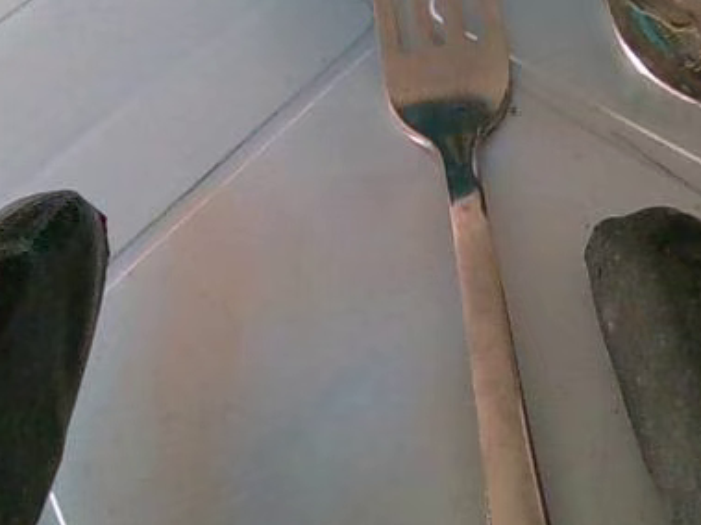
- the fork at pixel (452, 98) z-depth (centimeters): 13.1
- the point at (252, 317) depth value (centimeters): 11.9
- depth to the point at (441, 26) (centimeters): 14.4
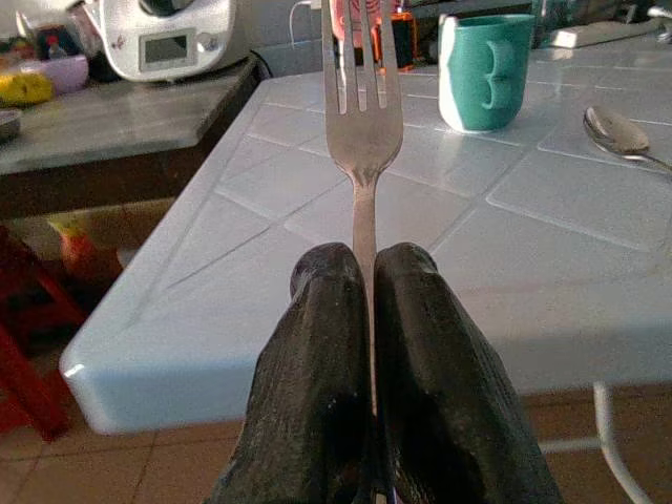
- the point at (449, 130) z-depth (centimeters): 40.9
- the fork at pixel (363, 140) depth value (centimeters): 13.1
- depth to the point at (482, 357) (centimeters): 6.3
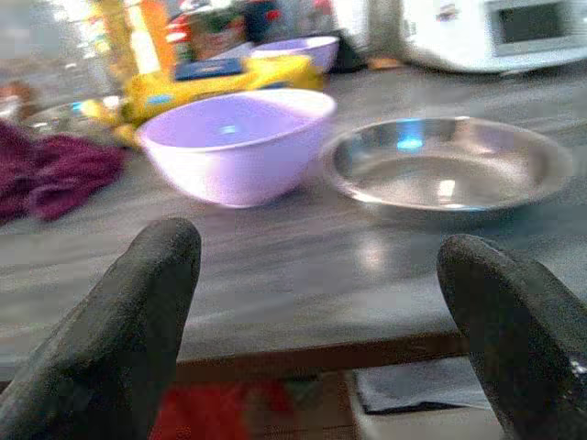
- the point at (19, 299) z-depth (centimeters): 22.2
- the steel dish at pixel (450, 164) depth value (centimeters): 27.8
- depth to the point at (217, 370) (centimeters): 18.7
